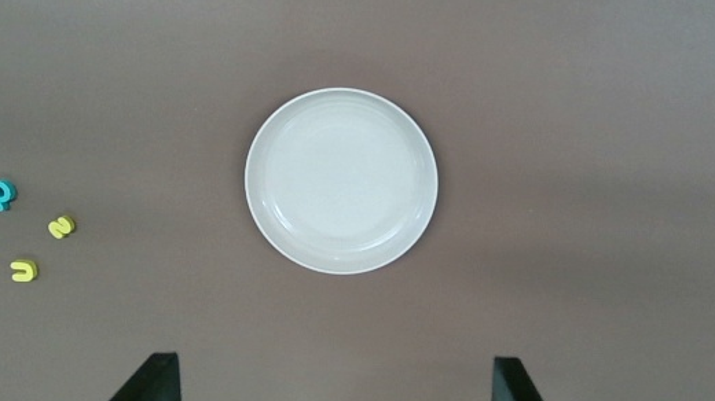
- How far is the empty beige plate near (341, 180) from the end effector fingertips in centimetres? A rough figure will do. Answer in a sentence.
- The Euclidean distance from the gripper fingertips to the empty beige plate is 41 centimeters.
